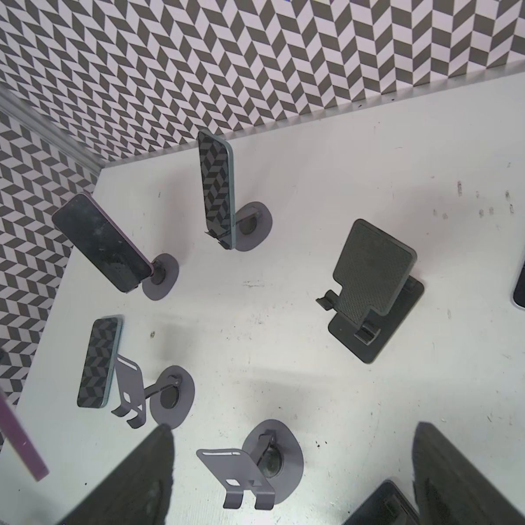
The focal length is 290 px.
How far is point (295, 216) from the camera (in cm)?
46.6
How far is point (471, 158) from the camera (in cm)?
38.4
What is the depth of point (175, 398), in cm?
44.4
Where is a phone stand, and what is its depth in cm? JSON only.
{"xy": [170, 392], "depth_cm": 44.8}
